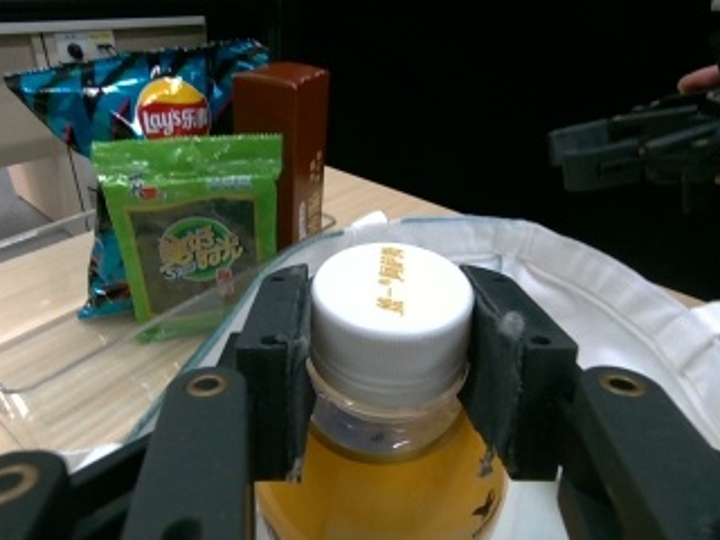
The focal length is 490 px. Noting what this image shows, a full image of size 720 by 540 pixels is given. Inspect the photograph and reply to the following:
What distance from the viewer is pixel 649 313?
0.931ft

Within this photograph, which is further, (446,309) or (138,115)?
(138,115)

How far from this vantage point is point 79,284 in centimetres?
40.7

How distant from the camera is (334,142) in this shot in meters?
1.490

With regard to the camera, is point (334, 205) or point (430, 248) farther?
point (334, 205)

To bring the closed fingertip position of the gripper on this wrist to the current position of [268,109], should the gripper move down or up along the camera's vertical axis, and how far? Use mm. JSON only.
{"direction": "up", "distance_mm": 114}

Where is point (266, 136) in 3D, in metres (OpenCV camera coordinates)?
(-0.061, -0.087, 0.317)

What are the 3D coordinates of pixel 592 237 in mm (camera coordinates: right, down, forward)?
(530, -74, 1130)

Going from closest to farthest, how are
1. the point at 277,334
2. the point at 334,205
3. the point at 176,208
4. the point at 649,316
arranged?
the point at 277,334 < the point at 649,316 < the point at 176,208 < the point at 334,205

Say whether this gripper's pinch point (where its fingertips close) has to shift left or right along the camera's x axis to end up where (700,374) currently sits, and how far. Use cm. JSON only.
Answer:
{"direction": "right", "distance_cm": 16.5}

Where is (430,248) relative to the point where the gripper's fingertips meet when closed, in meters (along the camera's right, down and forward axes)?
(0.038, -0.021, 0.190)

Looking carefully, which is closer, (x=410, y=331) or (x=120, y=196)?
(x=410, y=331)

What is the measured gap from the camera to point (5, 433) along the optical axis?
0.299 meters

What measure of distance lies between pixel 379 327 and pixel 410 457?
23 mm

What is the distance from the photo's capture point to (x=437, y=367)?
0.081 meters

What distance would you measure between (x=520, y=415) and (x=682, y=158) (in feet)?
0.852

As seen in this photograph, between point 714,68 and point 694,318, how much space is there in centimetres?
16.7

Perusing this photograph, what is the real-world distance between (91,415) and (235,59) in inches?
10.53

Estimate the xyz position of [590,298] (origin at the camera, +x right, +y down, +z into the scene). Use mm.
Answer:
(146, 18, 314)

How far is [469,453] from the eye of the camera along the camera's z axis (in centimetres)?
8.6

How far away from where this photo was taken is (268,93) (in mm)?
316

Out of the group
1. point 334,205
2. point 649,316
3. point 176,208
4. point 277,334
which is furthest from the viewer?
point 334,205

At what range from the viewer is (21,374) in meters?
0.337

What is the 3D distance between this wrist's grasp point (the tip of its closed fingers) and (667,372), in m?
0.231

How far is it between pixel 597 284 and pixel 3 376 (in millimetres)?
405

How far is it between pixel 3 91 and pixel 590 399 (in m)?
1.645

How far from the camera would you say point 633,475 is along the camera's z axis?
0.172ft
